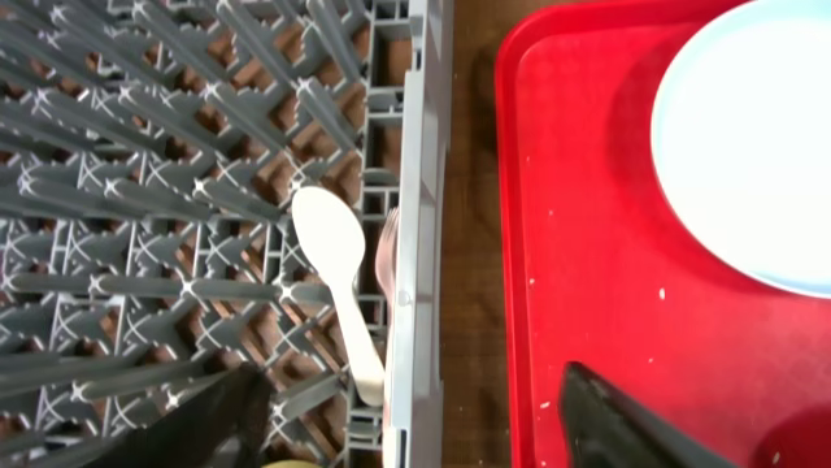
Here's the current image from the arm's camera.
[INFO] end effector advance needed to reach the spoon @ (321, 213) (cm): 13
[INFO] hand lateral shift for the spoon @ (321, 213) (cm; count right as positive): -5
